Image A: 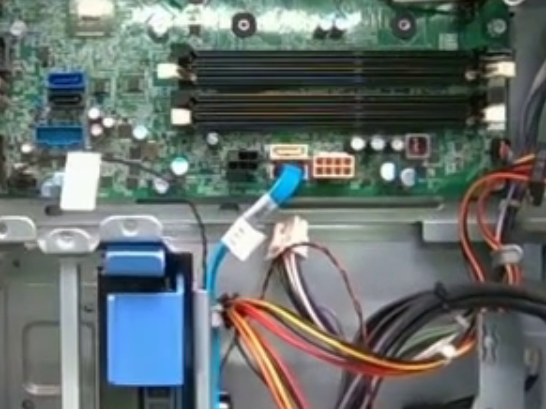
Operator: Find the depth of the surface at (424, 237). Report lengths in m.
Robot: approx. 0.363m
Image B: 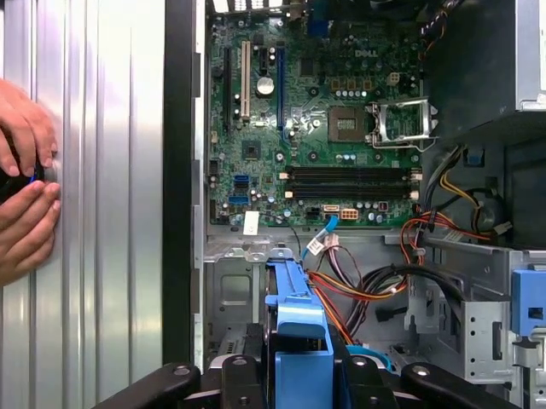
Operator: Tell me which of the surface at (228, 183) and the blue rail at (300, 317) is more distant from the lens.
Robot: the surface at (228, 183)
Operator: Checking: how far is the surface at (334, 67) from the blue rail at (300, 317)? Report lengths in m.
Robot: approx. 0.342m
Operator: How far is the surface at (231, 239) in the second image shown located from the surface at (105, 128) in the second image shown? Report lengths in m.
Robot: approx. 0.204m
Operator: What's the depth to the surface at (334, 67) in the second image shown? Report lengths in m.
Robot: approx. 0.390m
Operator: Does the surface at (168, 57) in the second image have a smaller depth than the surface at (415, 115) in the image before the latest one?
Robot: yes
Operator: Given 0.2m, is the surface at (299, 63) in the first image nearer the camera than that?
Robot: no
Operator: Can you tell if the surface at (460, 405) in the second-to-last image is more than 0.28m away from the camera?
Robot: yes
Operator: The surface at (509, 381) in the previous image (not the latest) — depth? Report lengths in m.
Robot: approx. 0.317m
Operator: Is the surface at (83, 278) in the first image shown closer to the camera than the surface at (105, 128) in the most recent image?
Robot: yes
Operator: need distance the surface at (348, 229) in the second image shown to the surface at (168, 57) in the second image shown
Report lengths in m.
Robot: approx. 0.266m
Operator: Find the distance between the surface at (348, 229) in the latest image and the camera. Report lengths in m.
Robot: approx. 0.399m
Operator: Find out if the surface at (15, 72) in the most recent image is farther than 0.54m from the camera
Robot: no
